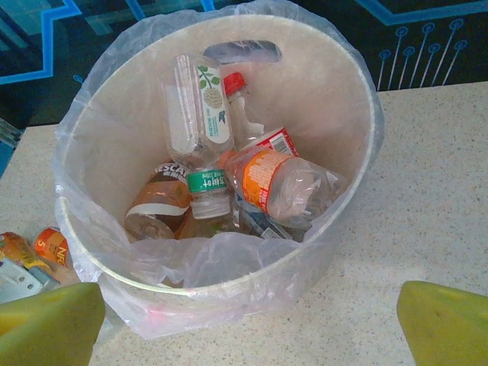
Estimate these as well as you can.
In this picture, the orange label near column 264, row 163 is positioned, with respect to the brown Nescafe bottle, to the right.
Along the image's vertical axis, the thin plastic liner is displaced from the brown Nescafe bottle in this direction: up.
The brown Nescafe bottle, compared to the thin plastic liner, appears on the left side in the image.
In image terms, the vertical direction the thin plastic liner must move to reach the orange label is down.
